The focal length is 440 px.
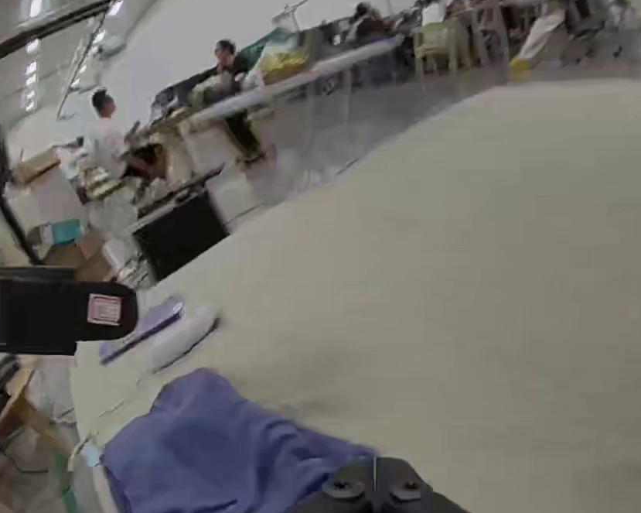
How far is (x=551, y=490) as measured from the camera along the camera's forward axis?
9.81 inches

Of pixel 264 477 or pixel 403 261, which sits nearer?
pixel 264 477

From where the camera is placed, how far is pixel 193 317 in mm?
626

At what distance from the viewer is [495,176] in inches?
28.77

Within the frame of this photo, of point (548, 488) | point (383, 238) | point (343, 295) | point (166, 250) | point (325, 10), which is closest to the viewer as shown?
point (548, 488)

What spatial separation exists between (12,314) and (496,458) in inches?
13.29

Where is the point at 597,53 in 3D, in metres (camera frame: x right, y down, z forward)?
(2.956, -2.275, 3.830)

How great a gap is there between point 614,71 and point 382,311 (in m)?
4.029

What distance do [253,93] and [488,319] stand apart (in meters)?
0.910

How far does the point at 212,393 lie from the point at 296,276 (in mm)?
292

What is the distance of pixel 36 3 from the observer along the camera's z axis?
7.042 metres

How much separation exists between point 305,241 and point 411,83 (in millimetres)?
5207

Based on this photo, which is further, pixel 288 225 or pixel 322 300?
pixel 288 225

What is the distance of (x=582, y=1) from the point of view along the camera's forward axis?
353.8 centimetres

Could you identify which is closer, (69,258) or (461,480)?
(461,480)

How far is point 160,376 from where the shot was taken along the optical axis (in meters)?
0.564

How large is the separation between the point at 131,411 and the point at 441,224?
50.9cm

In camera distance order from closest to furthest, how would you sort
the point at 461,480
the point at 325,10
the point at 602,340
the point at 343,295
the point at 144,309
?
the point at 461,480
the point at 602,340
the point at 343,295
the point at 144,309
the point at 325,10

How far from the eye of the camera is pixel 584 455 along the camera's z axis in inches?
10.19

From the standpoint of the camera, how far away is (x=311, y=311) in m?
0.575

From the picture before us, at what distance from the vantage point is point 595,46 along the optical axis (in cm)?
382.0

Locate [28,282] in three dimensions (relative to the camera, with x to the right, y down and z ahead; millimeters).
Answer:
(-166, 14, 216)

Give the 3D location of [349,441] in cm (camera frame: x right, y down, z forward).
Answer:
(2.3, 16.2, 36.4)
